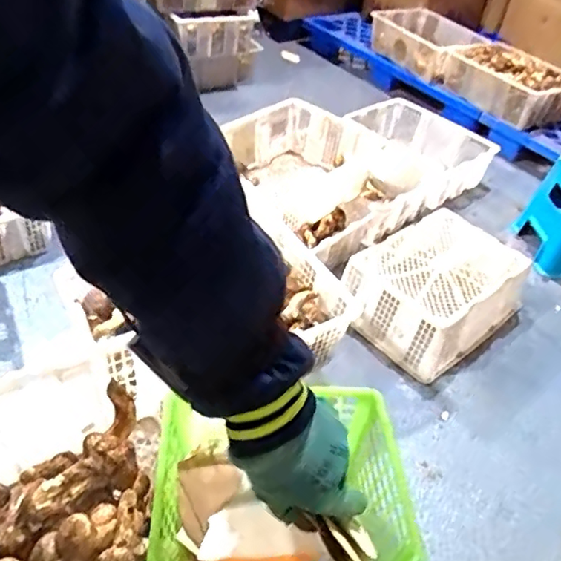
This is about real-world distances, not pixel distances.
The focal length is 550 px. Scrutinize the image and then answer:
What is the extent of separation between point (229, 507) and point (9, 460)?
34.9cm

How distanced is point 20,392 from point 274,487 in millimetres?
379

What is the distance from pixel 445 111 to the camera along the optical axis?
6.889ft

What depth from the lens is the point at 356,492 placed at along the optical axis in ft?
1.620

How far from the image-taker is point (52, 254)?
1477mm

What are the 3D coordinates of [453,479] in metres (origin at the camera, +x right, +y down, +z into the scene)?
(0.353, 0.407, 1.117)

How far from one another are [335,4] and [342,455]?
7.749ft

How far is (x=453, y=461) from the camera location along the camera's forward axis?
3.754 ft

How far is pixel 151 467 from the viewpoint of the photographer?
0.741 metres

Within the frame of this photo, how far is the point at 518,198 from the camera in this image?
1.776 metres

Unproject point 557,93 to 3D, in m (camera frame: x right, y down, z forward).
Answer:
(0.912, -0.614, 1.798)

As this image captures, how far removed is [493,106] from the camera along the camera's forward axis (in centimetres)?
192.2

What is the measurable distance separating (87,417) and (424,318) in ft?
2.490

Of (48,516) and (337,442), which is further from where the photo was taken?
(48,516)

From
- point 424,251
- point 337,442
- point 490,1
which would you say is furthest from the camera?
point 490,1

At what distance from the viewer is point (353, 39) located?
2.410 m

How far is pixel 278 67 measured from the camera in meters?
2.617

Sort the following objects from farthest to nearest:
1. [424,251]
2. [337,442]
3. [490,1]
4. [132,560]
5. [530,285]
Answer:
[490,1] > [530,285] > [424,251] > [132,560] > [337,442]

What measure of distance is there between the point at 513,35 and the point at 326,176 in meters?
1.376

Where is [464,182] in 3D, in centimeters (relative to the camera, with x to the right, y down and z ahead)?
(63.3, -33.5, 187.7)

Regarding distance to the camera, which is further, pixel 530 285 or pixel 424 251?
pixel 530 285

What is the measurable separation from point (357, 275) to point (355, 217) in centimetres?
20.8

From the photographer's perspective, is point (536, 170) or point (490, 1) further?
point (490, 1)
